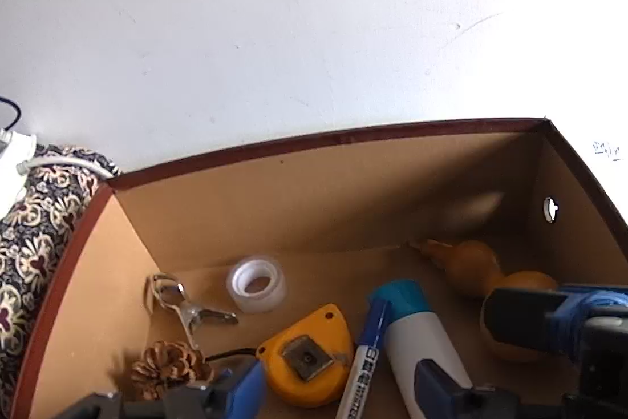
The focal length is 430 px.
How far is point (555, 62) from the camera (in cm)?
29.0
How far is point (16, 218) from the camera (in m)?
0.246
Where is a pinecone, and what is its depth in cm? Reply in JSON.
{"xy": [165, 366], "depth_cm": 24.8}
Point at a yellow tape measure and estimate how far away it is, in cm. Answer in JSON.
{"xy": [307, 358], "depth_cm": 26.1}
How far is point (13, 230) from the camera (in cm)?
23.9
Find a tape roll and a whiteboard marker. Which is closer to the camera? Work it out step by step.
Tape roll: pixel (256, 281), depth ≈ 32.8 cm
Whiteboard marker: pixel (356, 398), depth ≈ 23.9 cm
Compare the depths: 23.9 < 32.8
Closer: whiteboard marker
